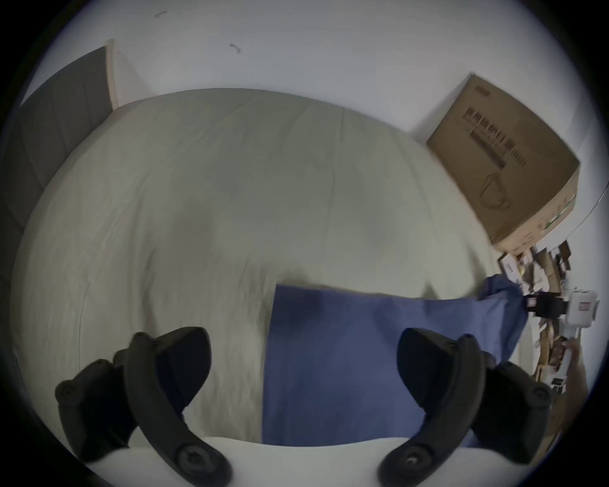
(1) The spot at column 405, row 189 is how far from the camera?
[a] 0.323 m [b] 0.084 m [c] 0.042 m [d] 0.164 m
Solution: [a]
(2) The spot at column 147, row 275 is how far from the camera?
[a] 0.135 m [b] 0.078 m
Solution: [a]
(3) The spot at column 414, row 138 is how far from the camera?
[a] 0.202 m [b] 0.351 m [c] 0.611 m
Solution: [c]
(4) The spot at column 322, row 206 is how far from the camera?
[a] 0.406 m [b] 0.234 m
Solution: [b]
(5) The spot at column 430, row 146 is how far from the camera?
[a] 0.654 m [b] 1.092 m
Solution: [a]
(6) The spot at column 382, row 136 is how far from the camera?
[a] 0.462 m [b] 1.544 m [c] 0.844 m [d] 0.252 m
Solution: [a]
